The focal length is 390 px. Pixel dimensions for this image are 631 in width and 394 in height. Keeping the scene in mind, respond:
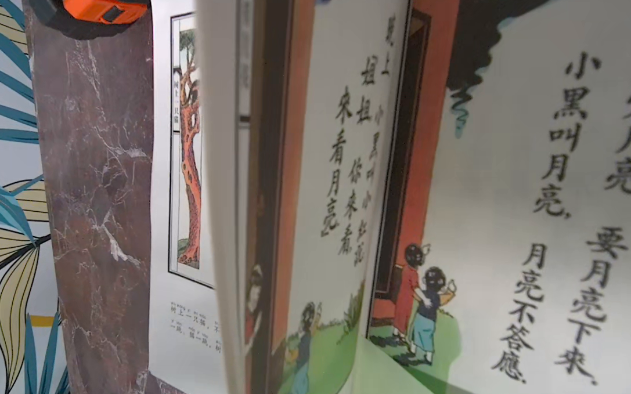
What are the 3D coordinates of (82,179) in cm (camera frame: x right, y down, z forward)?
(-28.6, -2.1, 43.6)

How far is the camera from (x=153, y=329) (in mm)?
337

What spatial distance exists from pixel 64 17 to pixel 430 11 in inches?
10.58

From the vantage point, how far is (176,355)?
322mm

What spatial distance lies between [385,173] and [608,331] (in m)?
0.09

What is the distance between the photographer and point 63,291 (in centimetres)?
51.4

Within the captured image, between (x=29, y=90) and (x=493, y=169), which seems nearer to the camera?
(x=493, y=169)

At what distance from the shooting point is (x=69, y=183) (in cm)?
46.0

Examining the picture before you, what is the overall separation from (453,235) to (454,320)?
0.109 feet

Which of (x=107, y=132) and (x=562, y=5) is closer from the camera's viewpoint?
(x=562, y=5)

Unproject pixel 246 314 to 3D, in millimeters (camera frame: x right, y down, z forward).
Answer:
(-17, 25, 89)

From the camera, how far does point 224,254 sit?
0.08 m

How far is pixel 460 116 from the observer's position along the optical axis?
16.9cm

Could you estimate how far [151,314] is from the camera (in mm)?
338

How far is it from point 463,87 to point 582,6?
0.128 ft

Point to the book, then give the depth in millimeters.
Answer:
[585,126], 149 millimeters

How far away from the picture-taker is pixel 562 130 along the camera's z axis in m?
0.15

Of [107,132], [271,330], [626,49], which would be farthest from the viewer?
[107,132]
